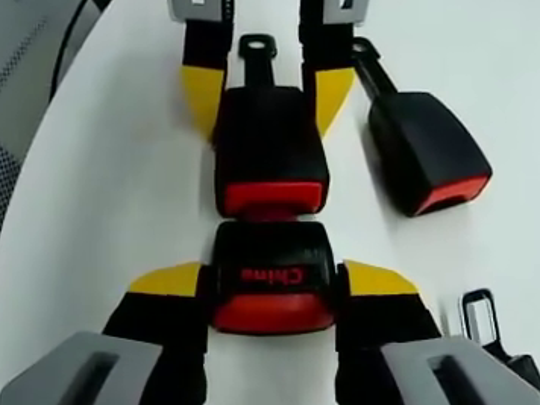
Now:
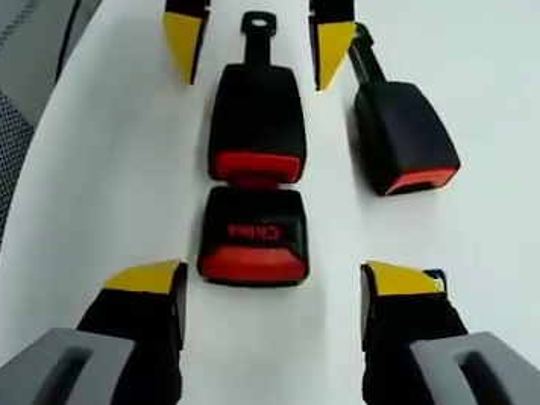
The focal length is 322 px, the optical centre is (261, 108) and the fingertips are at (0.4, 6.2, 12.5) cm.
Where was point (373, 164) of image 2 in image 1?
[398, 183]
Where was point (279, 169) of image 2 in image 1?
[298, 198]
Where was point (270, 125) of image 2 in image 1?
[283, 151]
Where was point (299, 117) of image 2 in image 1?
[316, 139]
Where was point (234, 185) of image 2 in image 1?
[246, 220]
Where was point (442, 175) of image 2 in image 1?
[474, 186]
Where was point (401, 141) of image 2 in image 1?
[426, 155]
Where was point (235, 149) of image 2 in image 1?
[246, 180]
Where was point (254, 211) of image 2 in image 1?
[267, 252]
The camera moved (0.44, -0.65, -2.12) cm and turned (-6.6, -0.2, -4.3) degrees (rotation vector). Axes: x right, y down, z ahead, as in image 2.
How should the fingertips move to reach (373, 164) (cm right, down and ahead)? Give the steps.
Same point in image 1: (398, 183)
Lens distortion: too large to triangulate
Estimated depth ≈ 18.2 cm
Right of the camera ≈ 6.7 cm
Down from the camera ≈ 3.3 cm
From the fingertips = (right, down, depth) - fingertips = (6.7, 3.3, 18.2) - (0.4, 6.2, 12.5) = (6.3, -2.9, 5.7) cm
Between the fingers? no
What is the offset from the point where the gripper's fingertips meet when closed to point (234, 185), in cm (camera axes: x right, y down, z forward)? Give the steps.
Same point in image 1: (246, 220)
Lens distortion: small
Without the rotation = (246, 220) rotated by (6.6, 0.2, 4.3) degrees = (241, 179)
Shift in x = 241 - 234 = 7 px, too small to triangulate
Estimated depth ≈ 16.0 cm
Right of the camera = (x - centre x) * depth / focal length = (234 - 261) * 16.0 / 322 = -1.3 cm
Down from the camera = (y - centre y) * depth / focal length = (185 - 108) * 16.0 / 322 = 3.8 cm
From the fingertips = (right, down, depth) - fingertips = (-1.3, 3.8, 16.0) - (0.4, 6.2, 12.5) = (-1.7, -2.4, 3.5) cm
Between the fingers? no
